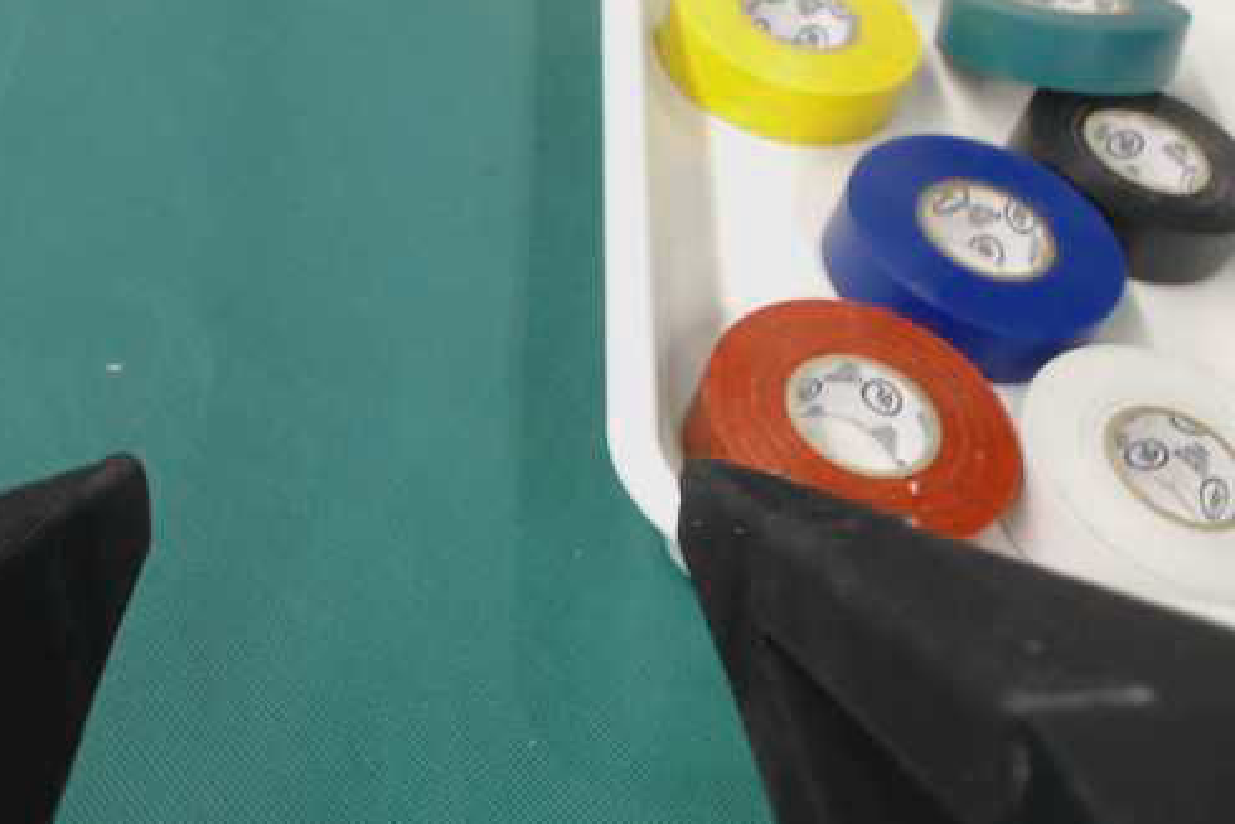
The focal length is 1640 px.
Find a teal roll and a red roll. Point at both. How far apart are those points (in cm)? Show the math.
Teal roll: pixel (1052, 28), depth ≈ 45.7 cm
Red roll: pixel (827, 394), depth ≈ 37.7 cm
Gap in the image plane ≈ 13.3 cm
Depth gap = 45.7 − 37.7 = 8.0 cm
Straight-line distance = √(gap in the image plane² + depth gap²) = √(13.3² + 8.0²) = 15.5 cm
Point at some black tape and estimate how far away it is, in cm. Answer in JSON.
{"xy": [1175, 240], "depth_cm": 44.0}
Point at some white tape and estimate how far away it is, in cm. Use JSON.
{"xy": [1125, 507], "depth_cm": 36.5}
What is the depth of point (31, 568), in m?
0.124
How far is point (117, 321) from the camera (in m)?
0.384
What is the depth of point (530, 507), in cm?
36.8
